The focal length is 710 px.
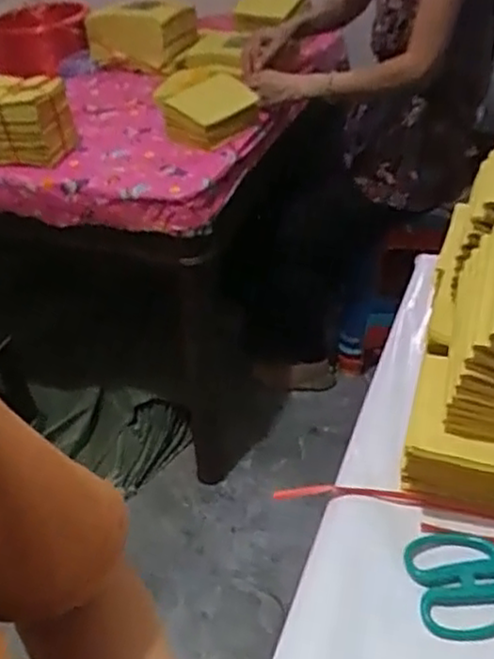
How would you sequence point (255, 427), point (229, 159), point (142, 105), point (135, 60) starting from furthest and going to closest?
point (255, 427) → point (135, 60) → point (142, 105) → point (229, 159)

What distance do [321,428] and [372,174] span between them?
701 mm

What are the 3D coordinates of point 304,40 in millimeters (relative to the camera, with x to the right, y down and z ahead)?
(146, -749, 1866)

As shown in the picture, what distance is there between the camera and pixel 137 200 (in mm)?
1299

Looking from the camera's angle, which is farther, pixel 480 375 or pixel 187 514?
pixel 187 514

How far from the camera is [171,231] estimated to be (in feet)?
4.33

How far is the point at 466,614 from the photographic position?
51.7 centimetres

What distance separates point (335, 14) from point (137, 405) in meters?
1.06

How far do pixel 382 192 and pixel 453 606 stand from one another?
1240 mm

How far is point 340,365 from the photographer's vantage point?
7.016 ft

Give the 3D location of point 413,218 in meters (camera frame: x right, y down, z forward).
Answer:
(0.396, -0.264, 1.726)

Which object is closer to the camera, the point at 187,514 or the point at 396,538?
the point at 396,538

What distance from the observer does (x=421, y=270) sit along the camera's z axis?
0.89 m

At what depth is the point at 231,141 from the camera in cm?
143.4

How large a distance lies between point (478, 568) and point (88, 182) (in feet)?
3.32

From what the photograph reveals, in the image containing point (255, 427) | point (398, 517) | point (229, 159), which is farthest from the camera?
point (255, 427)

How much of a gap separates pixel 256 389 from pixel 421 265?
113.8 cm

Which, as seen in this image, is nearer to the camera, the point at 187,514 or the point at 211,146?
the point at 211,146

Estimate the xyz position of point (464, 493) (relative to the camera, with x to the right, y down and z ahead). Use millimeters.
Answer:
(179, 136, 591)

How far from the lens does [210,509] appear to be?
1736mm

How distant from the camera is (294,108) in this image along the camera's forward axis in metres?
1.73

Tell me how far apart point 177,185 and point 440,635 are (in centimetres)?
98.1

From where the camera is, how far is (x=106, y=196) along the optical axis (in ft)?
4.31
